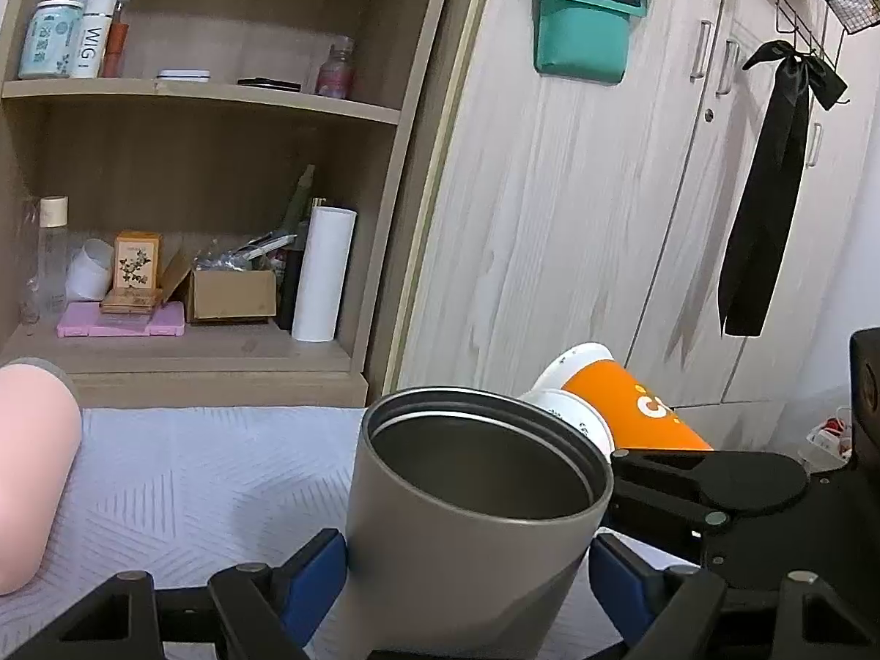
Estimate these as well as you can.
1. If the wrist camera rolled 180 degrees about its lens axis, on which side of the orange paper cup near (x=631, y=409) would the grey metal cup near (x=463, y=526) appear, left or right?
right
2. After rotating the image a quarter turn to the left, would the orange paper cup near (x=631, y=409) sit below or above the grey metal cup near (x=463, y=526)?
above
